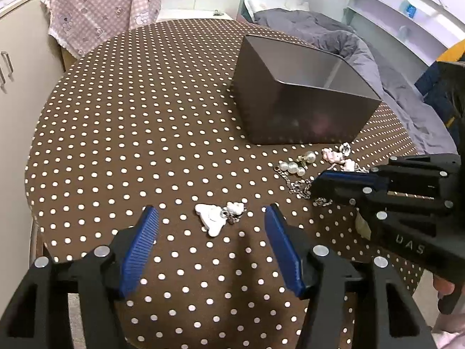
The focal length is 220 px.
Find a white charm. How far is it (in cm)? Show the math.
Pixel: (213, 219)
Edges: (205, 204), (220, 230)
Size in pixels = sqrt((220 - 205)^2 + (230 - 204)^2) = 30 px
Physical size: about 2.1 cm
Depth = focal length * physical size / size in pixels = 220 * 2.1 / 30 = 15.4 cm
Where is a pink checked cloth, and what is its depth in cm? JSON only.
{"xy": [92, 2], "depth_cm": 70.3}
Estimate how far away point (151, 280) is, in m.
0.113
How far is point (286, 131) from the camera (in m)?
0.189
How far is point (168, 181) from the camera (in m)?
0.158
